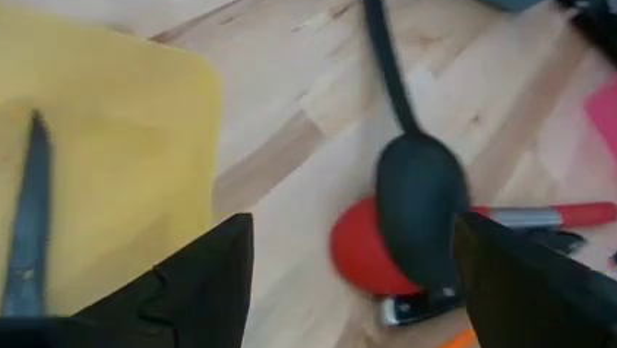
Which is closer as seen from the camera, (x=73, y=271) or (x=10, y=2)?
(x=73, y=271)

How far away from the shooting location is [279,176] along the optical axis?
0.317 metres

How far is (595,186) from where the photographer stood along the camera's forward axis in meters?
0.472

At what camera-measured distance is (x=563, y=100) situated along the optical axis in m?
0.517

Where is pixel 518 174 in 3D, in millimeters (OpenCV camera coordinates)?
(191, 1, 426)

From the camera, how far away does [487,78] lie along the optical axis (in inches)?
18.53

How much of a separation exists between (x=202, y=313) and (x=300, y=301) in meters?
0.222

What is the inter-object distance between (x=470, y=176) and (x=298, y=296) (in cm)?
19.4

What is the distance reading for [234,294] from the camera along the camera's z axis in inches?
3.48

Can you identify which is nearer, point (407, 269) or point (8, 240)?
point (8, 240)

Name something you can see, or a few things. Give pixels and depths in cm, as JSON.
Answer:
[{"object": "knife", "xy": [28, 224], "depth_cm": 23.4}]

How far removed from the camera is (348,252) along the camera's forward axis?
11.79 inches

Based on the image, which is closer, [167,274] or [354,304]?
[167,274]

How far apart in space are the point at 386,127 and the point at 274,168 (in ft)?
0.364

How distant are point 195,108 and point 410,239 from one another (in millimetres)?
146

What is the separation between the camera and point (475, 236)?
3.69 inches

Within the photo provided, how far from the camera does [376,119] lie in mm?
378

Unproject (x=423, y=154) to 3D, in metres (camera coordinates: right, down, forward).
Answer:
(0.077, -0.013, 0.316)
